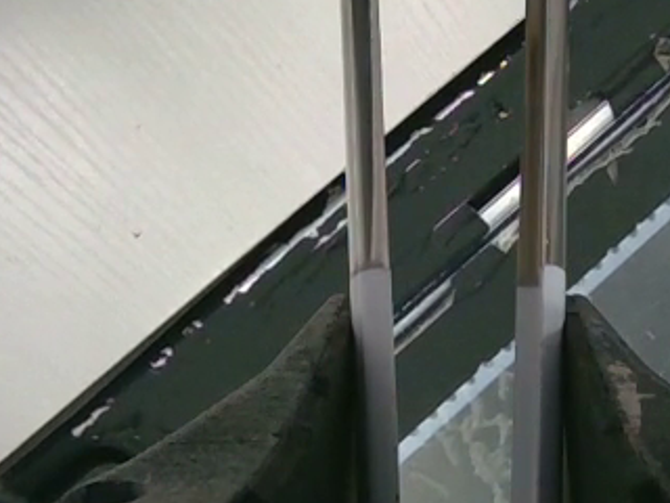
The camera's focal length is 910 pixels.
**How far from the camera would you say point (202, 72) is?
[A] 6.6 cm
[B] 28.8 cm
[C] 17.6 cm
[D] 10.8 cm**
B

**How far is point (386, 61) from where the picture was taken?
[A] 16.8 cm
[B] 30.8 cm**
B

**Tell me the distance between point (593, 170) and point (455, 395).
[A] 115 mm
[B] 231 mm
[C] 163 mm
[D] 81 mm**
A

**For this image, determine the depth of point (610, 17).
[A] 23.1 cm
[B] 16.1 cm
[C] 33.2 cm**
C

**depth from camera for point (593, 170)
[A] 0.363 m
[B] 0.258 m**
A

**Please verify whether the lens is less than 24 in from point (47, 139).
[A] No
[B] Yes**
B

